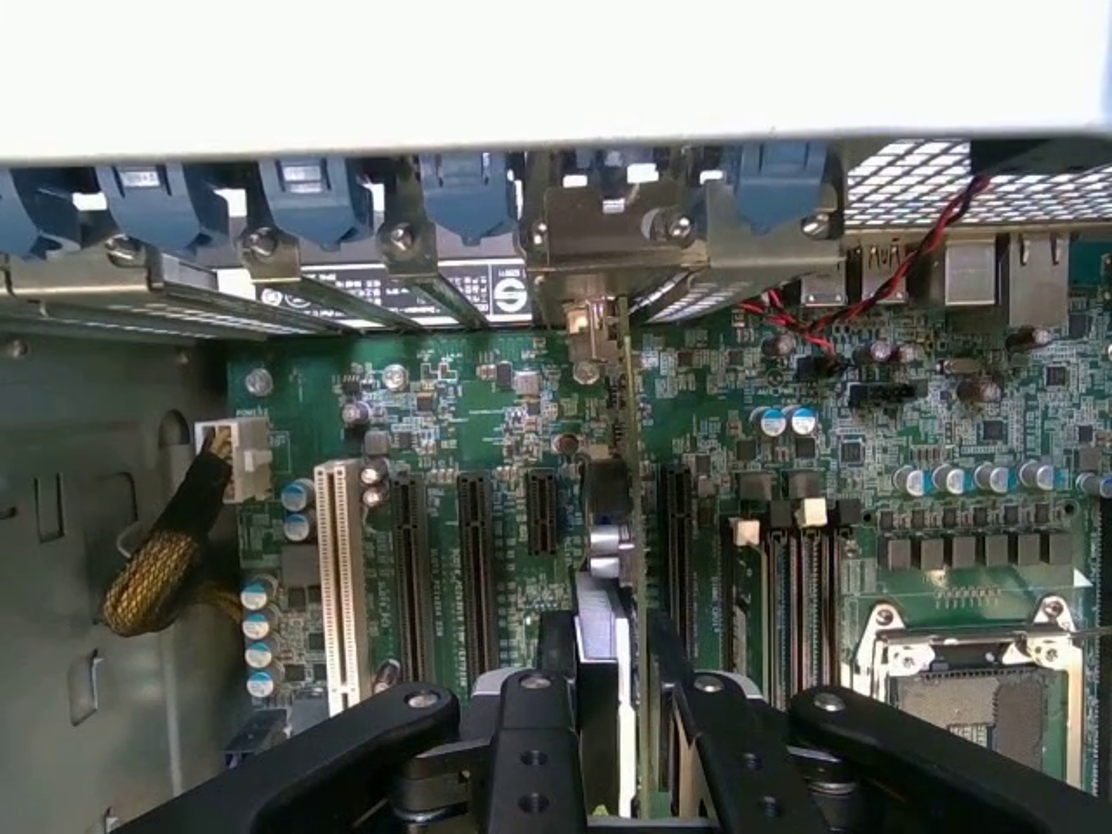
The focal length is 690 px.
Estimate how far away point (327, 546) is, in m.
0.20
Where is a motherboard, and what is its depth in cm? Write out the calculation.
Position in the image: (871, 513)
Opposite edges: (238, 517), (1100, 517)
Span in pixels = 1100 - 238 = 862 px
True span ≈ 27.3 cm
Depth = focal length × true span / span in pixels = 690 × 27.3 / 862 = 21.9 cm
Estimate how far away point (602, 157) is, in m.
0.10
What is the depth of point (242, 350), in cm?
20.8
